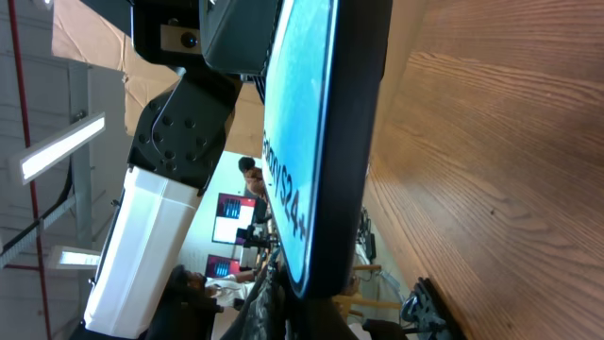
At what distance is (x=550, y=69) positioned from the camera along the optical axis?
384mm

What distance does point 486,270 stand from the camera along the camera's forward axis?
42.6 cm

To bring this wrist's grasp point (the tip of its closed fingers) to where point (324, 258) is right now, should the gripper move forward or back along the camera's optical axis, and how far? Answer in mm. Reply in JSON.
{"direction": "back", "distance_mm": 46}

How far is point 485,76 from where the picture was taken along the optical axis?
492mm

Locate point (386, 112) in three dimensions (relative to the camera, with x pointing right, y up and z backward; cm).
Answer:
(24.0, 15.2, -83.8)

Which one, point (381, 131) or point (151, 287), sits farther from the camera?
point (381, 131)

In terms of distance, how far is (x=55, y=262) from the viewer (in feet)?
7.822

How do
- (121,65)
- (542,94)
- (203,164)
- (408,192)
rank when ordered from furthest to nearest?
(121,65)
(408,192)
(542,94)
(203,164)

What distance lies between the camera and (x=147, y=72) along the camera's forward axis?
763mm

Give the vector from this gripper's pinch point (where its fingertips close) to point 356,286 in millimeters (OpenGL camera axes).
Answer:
(394, -780, -2004)

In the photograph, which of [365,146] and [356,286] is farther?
[356,286]

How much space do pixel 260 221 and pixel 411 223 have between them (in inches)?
88.82

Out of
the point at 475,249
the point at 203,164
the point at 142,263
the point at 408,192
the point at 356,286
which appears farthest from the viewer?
the point at 356,286

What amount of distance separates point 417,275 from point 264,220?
2278 millimetres

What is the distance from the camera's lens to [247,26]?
8.6cm

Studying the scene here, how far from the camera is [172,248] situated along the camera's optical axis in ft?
0.819

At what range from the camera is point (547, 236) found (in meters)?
0.351

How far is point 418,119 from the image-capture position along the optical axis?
2.200ft

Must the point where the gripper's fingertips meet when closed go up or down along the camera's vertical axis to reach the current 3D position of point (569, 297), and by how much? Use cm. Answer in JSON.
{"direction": "down", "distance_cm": 10.1}

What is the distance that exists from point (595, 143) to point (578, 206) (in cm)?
6.9

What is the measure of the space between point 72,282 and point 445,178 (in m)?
4.016

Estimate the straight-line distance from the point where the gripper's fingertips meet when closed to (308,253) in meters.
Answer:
0.050

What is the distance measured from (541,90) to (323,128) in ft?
1.561

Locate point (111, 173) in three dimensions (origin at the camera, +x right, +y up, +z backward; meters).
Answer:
(-2.206, -0.060, -3.575)

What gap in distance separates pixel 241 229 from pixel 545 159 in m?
2.483

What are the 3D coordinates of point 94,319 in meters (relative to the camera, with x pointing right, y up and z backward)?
(-0.173, -0.128, -0.256)

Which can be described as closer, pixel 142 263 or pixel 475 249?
pixel 142 263
